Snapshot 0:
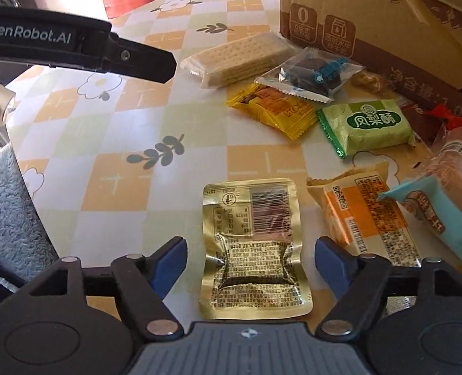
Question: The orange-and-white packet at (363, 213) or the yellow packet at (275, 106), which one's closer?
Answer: the orange-and-white packet

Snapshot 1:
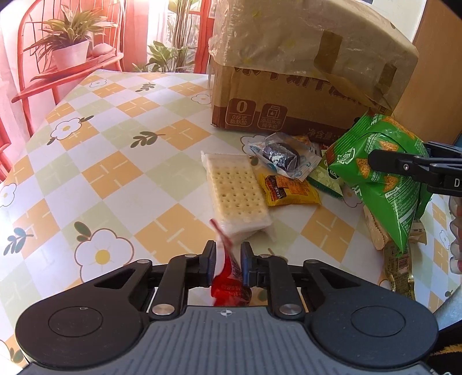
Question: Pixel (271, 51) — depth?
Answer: 0.201 metres

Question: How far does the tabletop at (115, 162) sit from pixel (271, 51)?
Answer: 0.220 metres

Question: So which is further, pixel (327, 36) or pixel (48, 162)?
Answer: pixel (48, 162)

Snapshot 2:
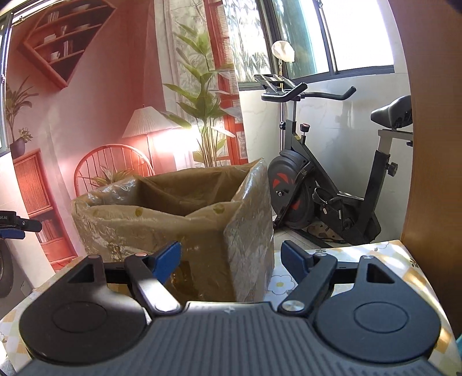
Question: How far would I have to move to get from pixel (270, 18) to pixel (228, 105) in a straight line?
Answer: 1.157 metres

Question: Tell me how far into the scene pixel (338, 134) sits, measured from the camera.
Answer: 1.161 metres

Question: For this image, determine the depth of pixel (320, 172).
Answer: 1.018 metres

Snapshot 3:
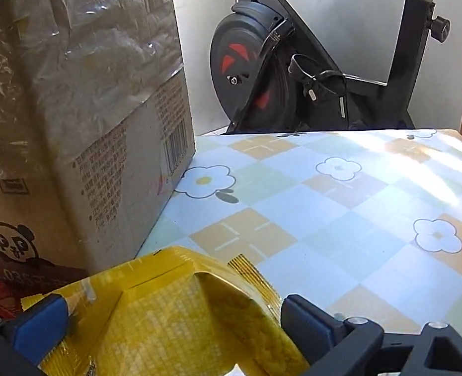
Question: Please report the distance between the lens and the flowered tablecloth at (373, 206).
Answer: 0.277 metres

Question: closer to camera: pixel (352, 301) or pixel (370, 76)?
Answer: pixel (352, 301)

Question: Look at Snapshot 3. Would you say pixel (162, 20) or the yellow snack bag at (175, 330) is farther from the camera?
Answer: pixel (162, 20)

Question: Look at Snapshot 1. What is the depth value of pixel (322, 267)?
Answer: 0.089 metres

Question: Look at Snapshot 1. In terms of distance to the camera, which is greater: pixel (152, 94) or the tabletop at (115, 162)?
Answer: pixel (152, 94)

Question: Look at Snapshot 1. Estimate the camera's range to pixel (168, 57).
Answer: 0.811 metres

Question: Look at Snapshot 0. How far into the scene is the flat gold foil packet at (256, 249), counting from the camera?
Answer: 0.144 metres

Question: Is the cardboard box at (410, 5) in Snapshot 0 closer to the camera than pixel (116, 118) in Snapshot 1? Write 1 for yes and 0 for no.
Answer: 1

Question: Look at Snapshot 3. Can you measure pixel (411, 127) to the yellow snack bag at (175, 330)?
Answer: 0.910 metres

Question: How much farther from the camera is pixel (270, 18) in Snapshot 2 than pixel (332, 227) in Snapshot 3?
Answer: 1.131 metres

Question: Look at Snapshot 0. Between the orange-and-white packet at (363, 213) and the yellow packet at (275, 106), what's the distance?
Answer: 0.114 metres

